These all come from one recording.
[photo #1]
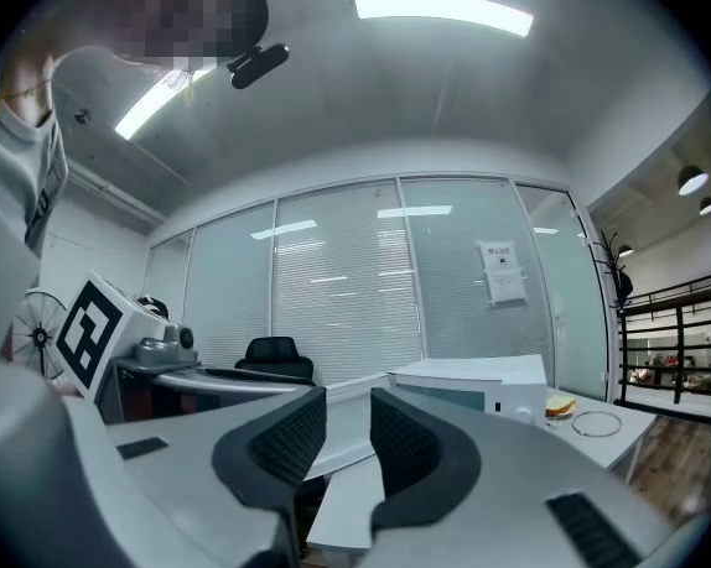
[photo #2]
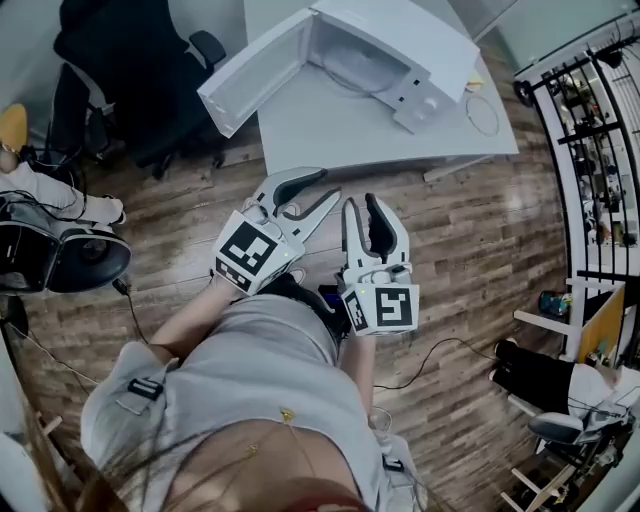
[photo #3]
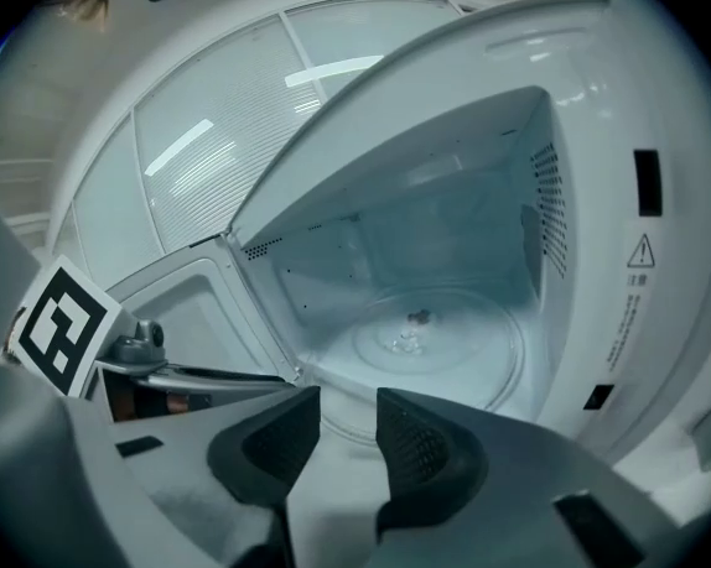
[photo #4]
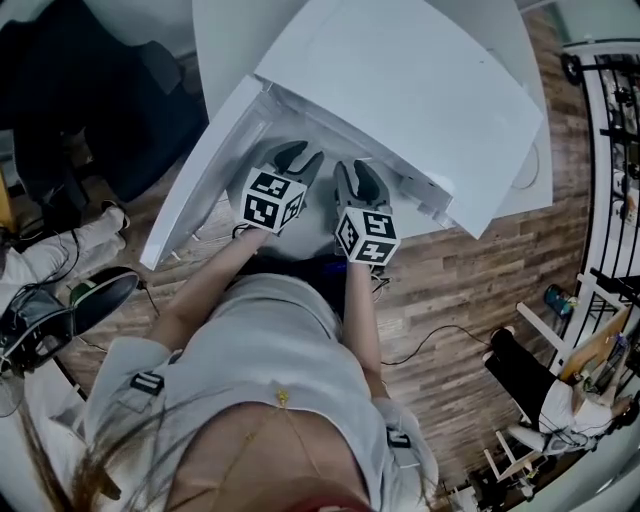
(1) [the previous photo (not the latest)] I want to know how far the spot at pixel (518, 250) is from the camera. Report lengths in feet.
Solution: Approximately 0.7 feet.
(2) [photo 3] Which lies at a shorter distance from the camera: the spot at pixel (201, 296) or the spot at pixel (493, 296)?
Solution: Pretty sure it's the spot at pixel (201, 296).
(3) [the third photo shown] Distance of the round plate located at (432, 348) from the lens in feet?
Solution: It's about 0.6 feet away.
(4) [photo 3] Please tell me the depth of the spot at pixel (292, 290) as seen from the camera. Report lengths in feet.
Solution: 0.9 feet or so.
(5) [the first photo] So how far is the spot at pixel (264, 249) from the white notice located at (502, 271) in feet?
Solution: That's roughly 6.0 feet.
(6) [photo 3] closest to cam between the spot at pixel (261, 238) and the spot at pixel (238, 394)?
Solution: The closer one is the spot at pixel (238, 394).
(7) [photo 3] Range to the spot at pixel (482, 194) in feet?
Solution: The depth is 0.8 feet.
